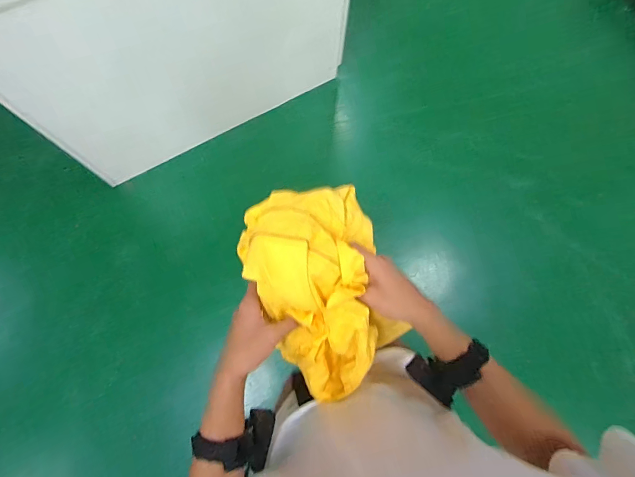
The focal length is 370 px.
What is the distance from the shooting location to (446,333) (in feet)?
1.575

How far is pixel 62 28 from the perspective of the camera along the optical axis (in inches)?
51.06

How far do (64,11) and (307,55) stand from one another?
39.54 inches

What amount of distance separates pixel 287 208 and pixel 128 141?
149.5cm

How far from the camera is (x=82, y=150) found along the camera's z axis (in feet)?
5.055

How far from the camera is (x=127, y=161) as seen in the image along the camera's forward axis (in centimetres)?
173.7

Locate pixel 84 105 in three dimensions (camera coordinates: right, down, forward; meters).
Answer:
(-0.928, -0.528, 1.479)

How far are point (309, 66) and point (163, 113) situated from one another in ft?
2.484

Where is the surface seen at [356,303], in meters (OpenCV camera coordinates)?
(0.052, 0.087, 0.498)

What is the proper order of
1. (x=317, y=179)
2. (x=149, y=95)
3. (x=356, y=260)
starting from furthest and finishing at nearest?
1. (x=317, y=179)
2. (x=149, y=95)
3. (x=356, y=260)

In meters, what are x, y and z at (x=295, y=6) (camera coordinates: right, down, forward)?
(-0.098, -1.037, 1.666)

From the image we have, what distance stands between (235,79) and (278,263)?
5.452ft

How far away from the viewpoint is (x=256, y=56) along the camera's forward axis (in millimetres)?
1816

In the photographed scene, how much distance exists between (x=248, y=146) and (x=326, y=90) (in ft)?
1.738

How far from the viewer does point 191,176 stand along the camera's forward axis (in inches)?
78.77

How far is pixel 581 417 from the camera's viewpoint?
147.9 cm

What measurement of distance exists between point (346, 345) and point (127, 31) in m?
1.570

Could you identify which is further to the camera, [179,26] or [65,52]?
[179,26]

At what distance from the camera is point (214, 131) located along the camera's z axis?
1.986 meters

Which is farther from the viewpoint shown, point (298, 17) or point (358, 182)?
point (358, 182)

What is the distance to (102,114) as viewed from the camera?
1563mm

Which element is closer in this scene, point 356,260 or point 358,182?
point 356,260

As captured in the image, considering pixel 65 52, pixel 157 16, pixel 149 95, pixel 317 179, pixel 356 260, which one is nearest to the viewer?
pixel 356 260
